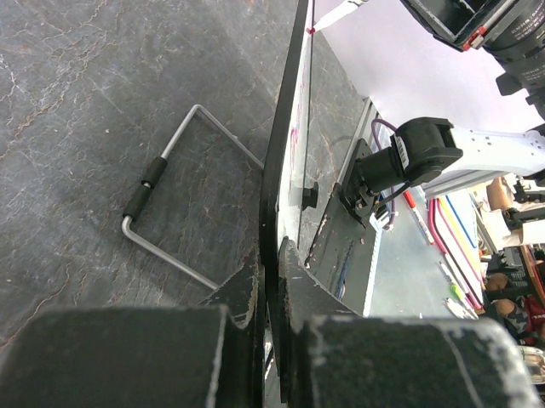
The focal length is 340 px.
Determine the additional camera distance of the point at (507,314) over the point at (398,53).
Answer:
284.9 cm
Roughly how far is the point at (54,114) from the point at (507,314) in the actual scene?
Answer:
442.0 cm
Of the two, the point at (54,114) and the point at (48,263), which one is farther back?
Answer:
the point at (54,114)
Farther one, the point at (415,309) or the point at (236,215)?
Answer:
the point at (415,309)
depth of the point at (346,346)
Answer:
2.9 cm
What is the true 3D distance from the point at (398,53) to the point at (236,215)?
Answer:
59.2 cm
